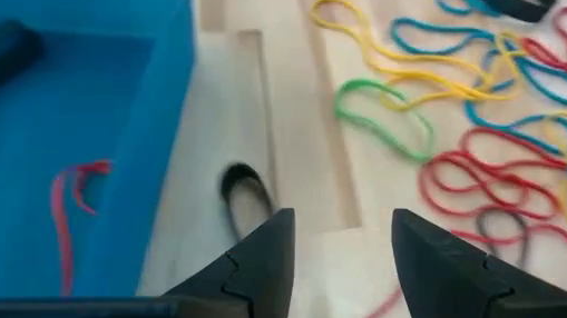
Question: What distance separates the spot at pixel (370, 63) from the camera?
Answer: approx. 24.9 cm

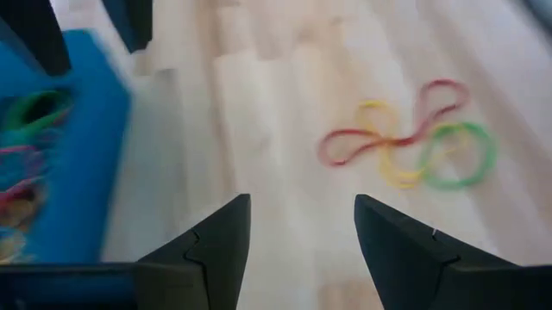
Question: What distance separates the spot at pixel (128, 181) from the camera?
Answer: approx. 24.8 cm

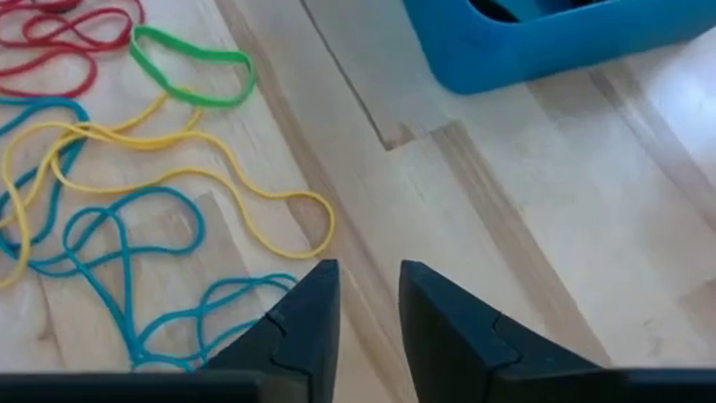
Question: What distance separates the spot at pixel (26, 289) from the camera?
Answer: approx. 19.3 cm

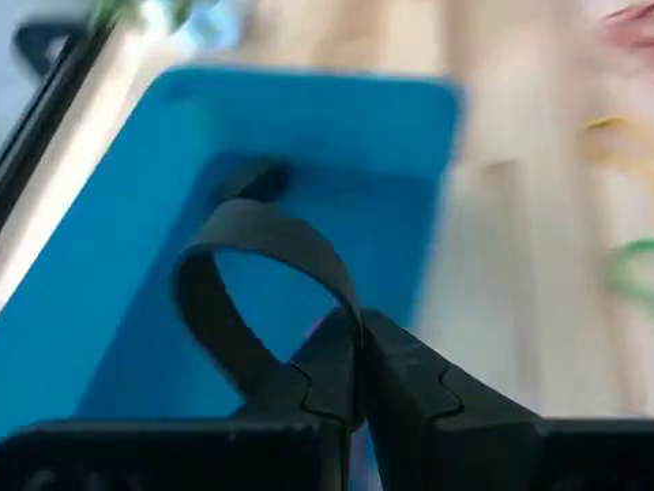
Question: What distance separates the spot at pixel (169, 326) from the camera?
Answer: approx. 25.4 cm

